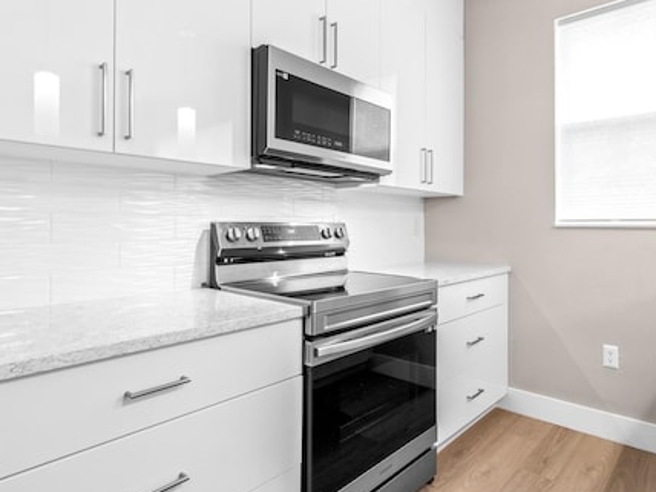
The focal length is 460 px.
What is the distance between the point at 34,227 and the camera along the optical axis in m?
1.52

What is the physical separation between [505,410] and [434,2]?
246 centimetres

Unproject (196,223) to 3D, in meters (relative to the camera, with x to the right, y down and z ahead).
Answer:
(-0.51, -0.10, 1.89)

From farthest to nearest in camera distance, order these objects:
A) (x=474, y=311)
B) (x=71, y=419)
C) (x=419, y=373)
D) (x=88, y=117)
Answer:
(x=474, y=311), (x=419, y=373), (x=88, y=117), (x=71, y=419)

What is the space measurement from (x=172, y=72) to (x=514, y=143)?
6.50 feet

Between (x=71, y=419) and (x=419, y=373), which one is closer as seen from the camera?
(x=71, y=419)

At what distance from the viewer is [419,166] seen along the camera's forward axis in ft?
8.08

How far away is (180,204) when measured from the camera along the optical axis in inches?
72.6

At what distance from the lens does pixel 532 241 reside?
8.41 ft

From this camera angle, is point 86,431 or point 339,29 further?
point 339,29

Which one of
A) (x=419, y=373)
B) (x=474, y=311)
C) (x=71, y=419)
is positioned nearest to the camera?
(x=71, y=419)

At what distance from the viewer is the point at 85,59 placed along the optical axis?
1288mm

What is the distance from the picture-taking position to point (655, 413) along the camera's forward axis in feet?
7.06

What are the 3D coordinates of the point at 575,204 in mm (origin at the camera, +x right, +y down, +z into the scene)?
(1391, -233, 2422)

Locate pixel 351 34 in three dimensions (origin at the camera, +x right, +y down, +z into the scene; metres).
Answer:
(0.11, -0.96, 2.03)

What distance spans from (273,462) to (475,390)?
4.35 feet

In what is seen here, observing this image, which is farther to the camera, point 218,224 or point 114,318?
point 218,224

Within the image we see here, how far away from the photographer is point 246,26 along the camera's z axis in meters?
1.64

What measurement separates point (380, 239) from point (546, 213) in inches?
38.1

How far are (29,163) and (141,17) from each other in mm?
565

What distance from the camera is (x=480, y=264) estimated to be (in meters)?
2.74

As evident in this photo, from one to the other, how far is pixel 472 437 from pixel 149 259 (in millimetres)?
1837

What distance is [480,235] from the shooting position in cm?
279
